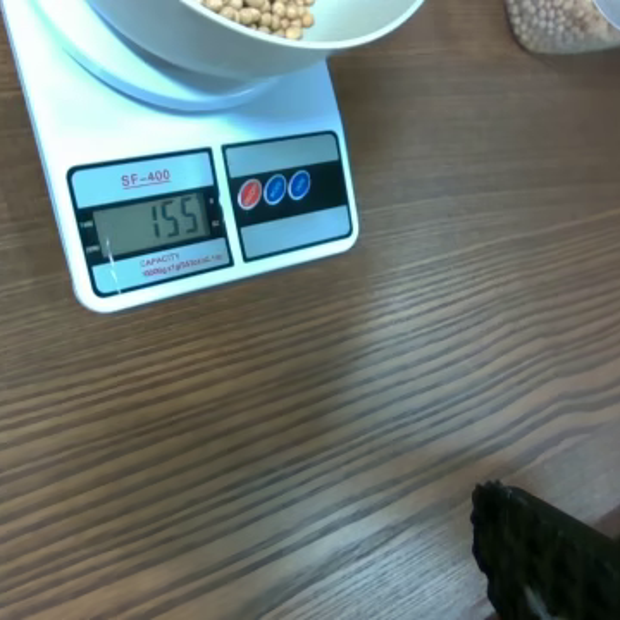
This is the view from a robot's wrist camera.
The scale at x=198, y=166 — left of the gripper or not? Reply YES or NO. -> YES
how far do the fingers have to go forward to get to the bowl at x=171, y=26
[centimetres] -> 13.6
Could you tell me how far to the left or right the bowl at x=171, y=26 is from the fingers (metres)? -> left: 0.019
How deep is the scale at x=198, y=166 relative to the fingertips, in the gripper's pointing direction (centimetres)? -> 18.5
